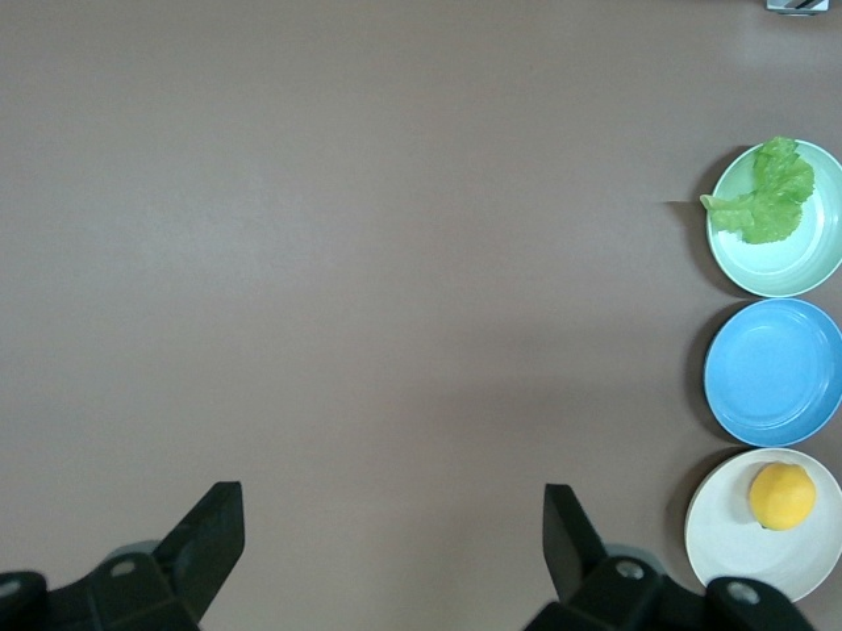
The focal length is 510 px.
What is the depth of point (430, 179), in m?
0.629
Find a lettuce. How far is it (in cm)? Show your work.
Pixel: (765, 213)
Opposite edges: (727, 231), (807, 163)
Size in pixels = sqrt((807 - 727)^2 + (231 - 163)^2) = 105 px
Real size: about 13.0 cm
Depth = focal length * real size / size in pixels = 510 * 13.0 / 105 = 63.1 cm
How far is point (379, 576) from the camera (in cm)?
66.8
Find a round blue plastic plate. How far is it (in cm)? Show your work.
Pixel: (772, 367)
Opposite edges: (772, 299), (772, 446)
Size in pixels = 446 - 299 = 147 px
Real size: about 19.7 cm
Depth = focal length * real size / size in pixels = 510 * 19.7 / 147 = 68.3 cm
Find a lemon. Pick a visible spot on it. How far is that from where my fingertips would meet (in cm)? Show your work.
Where the fingertips would meet: pixel (393, 513), depth: about 16.4 cm
Lemon: pixel (782, 493), depth: about 64.1 cm
Ahead = object depth - fingertip depth = 64.1 - 16.4 = 47.7 cm
Right of the fingertips: about 46.3 cm
Down from the fingertips: about 15.7 cm
Straight-line distance = sqrt(ahead^2 + right^2 + down^2) = sqrt(47.7^2 + 46.3^2 + 15.7^2) = 68.3 cm
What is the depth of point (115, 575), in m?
0.104
